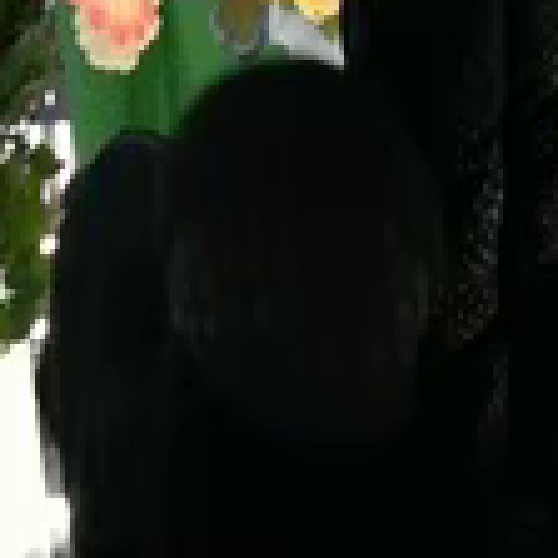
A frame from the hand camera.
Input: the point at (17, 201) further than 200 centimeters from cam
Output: Yes.
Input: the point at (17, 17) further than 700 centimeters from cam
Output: No.
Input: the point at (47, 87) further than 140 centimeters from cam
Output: Yes.
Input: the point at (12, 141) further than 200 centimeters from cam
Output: Yes.
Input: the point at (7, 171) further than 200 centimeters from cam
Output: Yes.
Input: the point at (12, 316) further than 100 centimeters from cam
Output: Yes.
